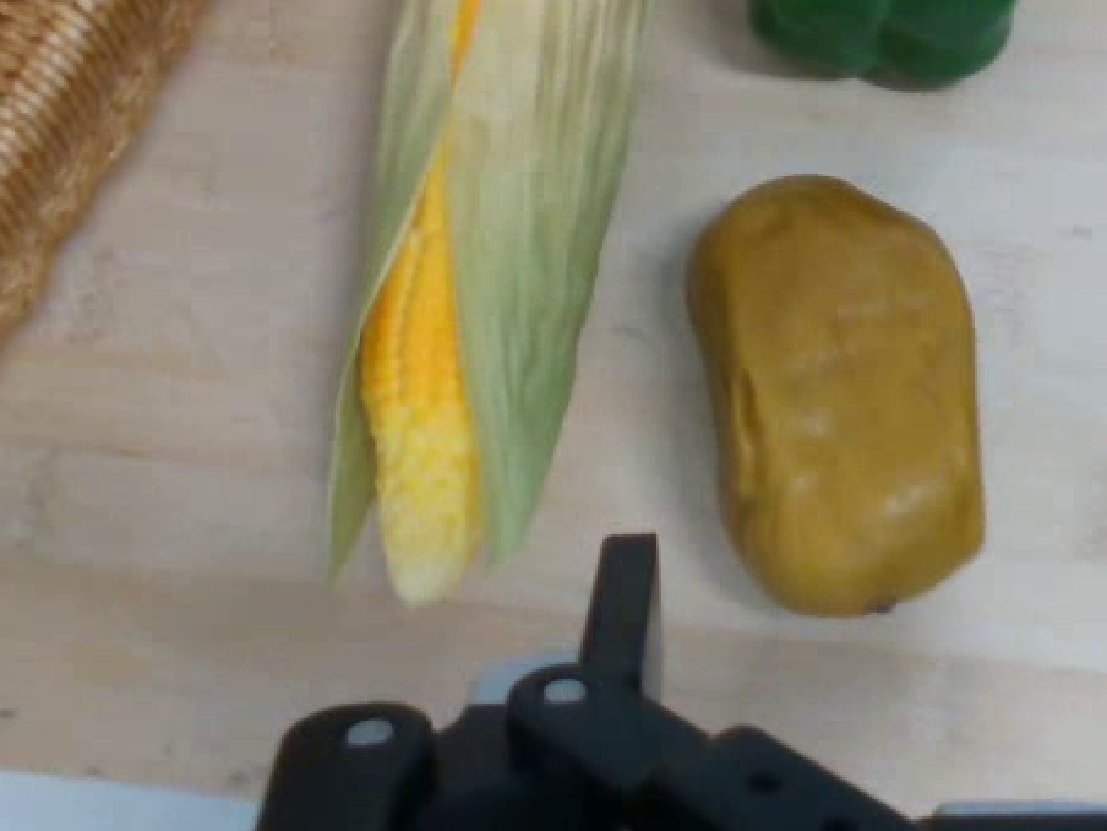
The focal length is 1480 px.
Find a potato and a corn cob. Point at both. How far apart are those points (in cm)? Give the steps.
Potato: at (843, 390), depth ≈ 28.4 cm
Corn cob: at (486, 160), depth ≈ 29.6 cm
Offset in the image plane ≈ 8.4 cm
Depth offset = 29.6 - 28.4 = 1.2 cm
Total distance = √(offset in the image plane² + depth offset²) = √(8.4² + 1.2²) = 8.5 cm
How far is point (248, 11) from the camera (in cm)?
35.5
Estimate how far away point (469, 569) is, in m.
0.320
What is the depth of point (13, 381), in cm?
32.8
